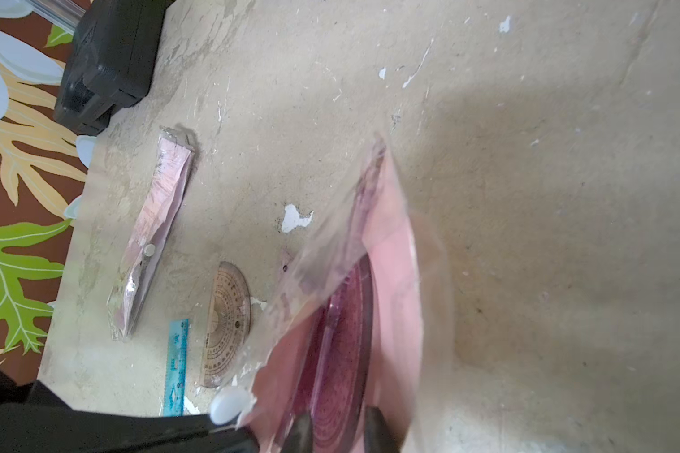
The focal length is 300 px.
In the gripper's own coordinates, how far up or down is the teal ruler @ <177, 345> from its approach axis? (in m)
0.111 meters down
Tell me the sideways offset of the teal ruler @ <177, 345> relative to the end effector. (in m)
0.152 meters left
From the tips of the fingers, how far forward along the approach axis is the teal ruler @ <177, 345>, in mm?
157 millimeters
